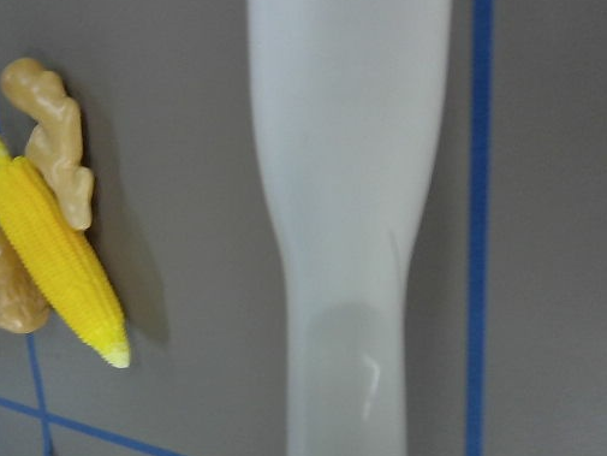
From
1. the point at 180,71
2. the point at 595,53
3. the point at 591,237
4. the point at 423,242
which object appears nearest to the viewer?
the point at 595,53

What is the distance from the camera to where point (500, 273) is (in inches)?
12.44

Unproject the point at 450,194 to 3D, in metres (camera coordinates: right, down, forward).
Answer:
(0.083, -0.019, 0.316)

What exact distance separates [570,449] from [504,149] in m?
0.175

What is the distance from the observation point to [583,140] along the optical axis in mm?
281

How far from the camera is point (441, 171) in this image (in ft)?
1.032

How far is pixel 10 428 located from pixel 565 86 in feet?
1.920

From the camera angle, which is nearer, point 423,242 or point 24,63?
point 423,242

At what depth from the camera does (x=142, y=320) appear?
0.444m

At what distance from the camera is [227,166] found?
14.66 inches

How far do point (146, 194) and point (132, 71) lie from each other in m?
0.088

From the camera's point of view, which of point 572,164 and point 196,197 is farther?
point 196,197

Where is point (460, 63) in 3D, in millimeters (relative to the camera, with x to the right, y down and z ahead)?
(83, -87, 295)

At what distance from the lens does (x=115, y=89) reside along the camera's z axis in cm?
39.6

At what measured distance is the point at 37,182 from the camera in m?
0.415

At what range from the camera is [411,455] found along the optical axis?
370 mm

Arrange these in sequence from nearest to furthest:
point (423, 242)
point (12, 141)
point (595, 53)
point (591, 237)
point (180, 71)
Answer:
point (595, 53), point (591, 237), point (423, 242), point (180, 71), point (12, 141)

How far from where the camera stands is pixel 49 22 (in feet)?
1.334

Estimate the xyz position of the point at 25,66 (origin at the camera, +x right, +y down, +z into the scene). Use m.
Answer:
(-0.207, -0.120, 0.404)

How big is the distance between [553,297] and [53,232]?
34.0 cm

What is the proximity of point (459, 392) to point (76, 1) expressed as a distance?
37.2 cm

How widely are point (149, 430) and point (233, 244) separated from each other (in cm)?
19.9

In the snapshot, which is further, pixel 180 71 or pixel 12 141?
pixel 12 141
